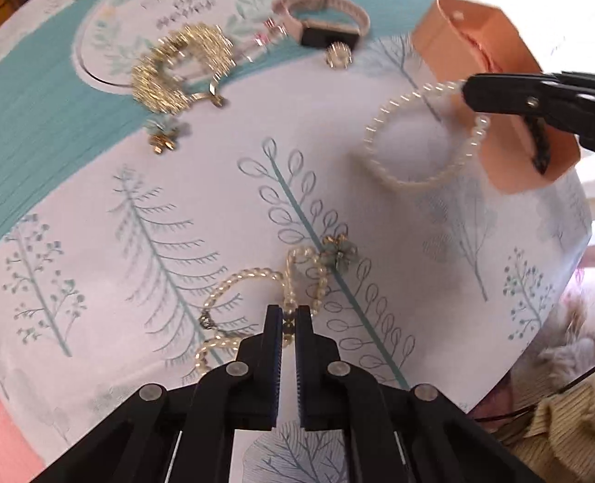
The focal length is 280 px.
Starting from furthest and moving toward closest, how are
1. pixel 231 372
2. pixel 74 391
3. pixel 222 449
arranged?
1. pixel 74 391
2. pixel 231 372
3. pixel 222 449

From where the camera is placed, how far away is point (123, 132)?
0.15 m

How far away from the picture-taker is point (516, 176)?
16.1 centimetres

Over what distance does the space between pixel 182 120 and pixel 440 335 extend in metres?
0.23

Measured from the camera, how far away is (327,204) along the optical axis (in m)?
0.17

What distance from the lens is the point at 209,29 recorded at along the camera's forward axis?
0.15m

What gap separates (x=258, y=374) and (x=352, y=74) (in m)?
0.20

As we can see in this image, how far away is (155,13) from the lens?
0.518ft

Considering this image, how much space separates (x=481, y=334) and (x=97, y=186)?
0.29 metres

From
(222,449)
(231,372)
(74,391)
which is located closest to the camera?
(222,449)

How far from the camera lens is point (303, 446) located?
0.15 metres

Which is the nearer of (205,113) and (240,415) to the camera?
(240,415)

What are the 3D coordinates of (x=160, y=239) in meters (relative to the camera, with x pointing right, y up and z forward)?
(-0.080, 0.001, 0.151)

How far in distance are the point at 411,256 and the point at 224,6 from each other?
242 millimetres

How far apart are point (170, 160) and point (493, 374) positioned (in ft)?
0.97

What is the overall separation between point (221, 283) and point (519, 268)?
23.8 centimetres

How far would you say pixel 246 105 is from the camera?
0.536 feet

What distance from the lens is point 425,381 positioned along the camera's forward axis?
16.9cm

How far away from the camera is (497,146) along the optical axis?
0.16 meters

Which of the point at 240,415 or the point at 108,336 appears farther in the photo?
the point at 108,336

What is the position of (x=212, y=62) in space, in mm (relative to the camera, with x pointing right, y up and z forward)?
(-55, 117, 153)

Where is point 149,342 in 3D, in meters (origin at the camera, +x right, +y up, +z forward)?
(-0.089, -0.061, 0.146)
